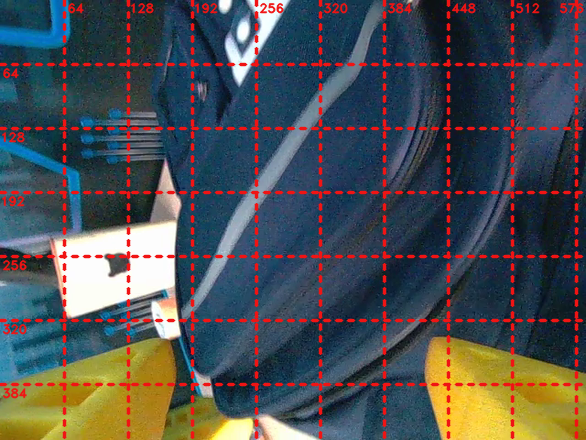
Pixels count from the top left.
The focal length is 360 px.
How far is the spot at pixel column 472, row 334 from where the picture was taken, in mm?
174 mm
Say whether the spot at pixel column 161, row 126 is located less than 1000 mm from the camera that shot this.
yes
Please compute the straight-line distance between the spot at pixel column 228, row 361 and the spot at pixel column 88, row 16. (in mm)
440 mm
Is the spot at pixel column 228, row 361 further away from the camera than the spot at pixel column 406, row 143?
yes
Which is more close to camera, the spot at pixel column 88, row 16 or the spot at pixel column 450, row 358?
the spot at pixel column 450, row 358
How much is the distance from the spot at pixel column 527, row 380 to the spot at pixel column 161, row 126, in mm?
402 mm
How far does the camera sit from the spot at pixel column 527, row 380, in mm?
70 mm
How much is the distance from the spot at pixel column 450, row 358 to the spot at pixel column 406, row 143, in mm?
72 mm
